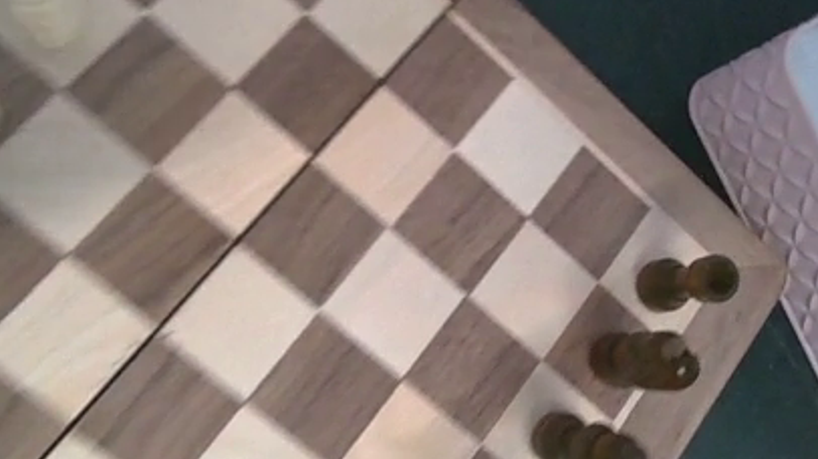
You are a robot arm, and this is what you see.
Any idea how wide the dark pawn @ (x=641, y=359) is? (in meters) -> about 0.015 m
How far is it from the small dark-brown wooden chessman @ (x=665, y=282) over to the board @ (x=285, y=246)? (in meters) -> about 0.111 m
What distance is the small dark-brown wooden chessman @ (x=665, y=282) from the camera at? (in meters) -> about 0.236 m
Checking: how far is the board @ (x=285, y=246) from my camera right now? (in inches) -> about 8.4 in
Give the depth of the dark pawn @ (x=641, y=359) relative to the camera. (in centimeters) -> about 21.4 cm
